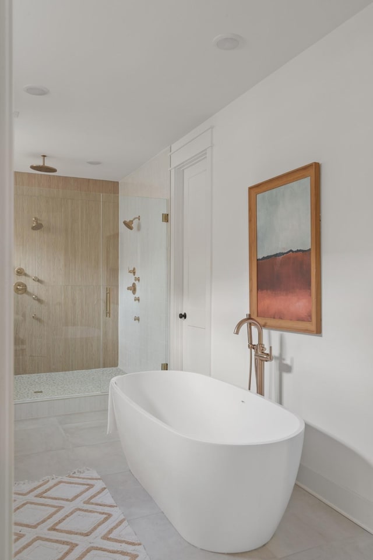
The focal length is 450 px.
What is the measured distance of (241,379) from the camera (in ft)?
10.8

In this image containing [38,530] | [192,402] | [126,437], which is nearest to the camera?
[38,530]

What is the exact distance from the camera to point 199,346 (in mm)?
4051

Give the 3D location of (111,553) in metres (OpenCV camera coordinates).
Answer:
(-0.34, 1.23, 2.01)

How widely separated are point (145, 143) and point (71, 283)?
1531mm

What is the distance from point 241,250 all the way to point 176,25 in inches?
59.8

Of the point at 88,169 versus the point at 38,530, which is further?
the point at 88,169

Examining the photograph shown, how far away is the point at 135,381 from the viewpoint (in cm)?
331

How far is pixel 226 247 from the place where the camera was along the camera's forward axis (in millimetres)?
3506

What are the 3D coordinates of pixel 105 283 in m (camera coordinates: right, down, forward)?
(-0.80, 0.03, 4.41)

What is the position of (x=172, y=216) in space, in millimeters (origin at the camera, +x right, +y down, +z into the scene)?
(-136, -627, 4449)

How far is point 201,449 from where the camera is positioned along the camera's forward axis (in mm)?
1908

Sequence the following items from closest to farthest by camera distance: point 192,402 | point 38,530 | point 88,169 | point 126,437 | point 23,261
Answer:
1. point 38,530
2. point 126,437
3. point 192,402
4. point 23,261
5. point 88,169

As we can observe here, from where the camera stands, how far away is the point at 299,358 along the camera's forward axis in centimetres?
270

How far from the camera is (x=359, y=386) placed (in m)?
2.27

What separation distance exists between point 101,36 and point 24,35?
1.43 feet

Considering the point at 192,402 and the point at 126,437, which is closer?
the point at 126,437

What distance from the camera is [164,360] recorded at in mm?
4508

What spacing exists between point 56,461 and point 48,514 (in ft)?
2.32

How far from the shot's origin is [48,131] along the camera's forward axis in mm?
4016

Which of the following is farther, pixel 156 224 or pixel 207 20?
pixel 156 224

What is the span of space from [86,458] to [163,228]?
234cm

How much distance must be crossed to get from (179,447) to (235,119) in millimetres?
2431
